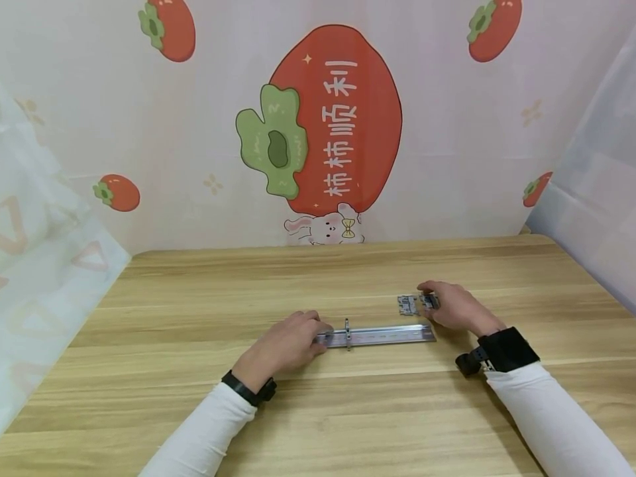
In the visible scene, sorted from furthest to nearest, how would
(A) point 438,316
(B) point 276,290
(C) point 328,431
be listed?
(B) point 276,290, (A) point 438,316, (C) point 328,431

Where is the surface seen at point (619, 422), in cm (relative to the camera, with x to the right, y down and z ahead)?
(40.8, 27.6, 40.5)

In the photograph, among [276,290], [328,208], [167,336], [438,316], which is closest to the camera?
[438,316]

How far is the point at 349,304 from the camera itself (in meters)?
0.600

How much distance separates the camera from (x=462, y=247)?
2.378 feet

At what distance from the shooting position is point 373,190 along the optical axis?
0.641m

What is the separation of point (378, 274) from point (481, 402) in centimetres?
30.6

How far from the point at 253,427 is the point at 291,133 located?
19.98 inches

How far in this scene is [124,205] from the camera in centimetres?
63.0

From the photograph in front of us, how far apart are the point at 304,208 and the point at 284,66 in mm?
310

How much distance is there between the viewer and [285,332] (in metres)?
0.447

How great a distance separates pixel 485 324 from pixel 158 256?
0.683 m

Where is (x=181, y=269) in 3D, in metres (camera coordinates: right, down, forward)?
(-0.301, 0.076, 0.702)

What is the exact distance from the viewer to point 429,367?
482 mm

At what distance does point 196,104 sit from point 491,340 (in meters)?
0.606

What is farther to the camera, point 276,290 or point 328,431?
point 276,290

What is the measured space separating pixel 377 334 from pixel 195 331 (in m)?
0.324

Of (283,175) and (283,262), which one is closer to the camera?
(283,175)

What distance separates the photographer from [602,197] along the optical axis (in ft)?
1.979

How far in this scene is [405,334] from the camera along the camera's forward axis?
1.749ft

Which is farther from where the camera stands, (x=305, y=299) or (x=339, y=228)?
(x=339, y=228)

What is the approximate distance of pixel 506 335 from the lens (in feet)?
1.338

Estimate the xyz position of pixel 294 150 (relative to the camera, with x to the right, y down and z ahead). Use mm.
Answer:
(-42, -180, 574)
